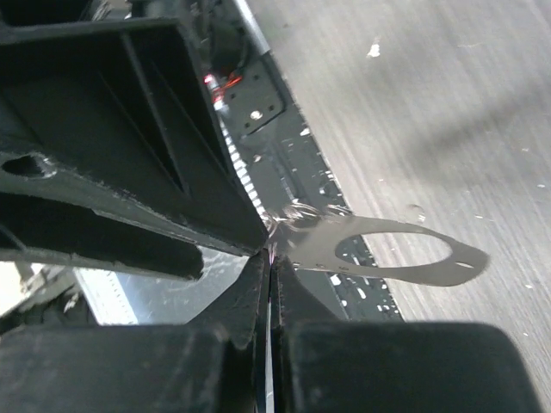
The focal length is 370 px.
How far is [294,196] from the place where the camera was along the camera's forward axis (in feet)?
1.466

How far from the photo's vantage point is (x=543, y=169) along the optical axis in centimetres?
31.7

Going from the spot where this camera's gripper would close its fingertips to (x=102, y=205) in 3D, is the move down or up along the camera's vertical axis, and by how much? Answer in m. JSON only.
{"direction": "up", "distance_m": 0.020}

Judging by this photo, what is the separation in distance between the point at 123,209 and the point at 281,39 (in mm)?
373

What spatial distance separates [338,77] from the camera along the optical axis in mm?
391

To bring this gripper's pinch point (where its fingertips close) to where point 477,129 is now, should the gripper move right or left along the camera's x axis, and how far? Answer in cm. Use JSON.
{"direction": "right", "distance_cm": 18.6}

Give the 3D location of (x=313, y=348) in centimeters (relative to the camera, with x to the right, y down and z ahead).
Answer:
(0.3, 1.3, 3.3)

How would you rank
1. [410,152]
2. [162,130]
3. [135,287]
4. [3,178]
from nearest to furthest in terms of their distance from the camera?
[3,178] < [162,130] < [410,152] < [135,287]

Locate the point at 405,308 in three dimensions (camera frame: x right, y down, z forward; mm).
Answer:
(144, 113, 408)

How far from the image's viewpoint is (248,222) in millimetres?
129

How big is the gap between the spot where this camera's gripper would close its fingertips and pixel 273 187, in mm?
313

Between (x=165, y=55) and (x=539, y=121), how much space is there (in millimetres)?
325

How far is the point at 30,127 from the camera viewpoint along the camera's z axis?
0.080m

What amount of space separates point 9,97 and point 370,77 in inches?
13.72

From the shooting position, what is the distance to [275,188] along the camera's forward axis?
457 mm

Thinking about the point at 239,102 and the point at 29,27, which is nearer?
the point at 29,27

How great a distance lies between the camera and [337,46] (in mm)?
385

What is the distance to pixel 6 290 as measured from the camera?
0.794 meters

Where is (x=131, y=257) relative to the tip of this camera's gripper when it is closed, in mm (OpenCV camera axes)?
(-51, -1, -12)

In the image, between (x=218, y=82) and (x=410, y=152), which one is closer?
(x=410, y=152)

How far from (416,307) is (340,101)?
23.7 cm

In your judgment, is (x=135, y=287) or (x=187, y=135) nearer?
(x=187, y=135)

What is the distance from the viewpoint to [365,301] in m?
0.430

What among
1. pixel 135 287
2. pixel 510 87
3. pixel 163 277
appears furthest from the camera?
pixel 135 287

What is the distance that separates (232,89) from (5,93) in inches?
15.34

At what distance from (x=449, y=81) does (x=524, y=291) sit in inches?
8.22

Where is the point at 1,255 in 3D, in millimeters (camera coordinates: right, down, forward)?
(-82, 15, 110)
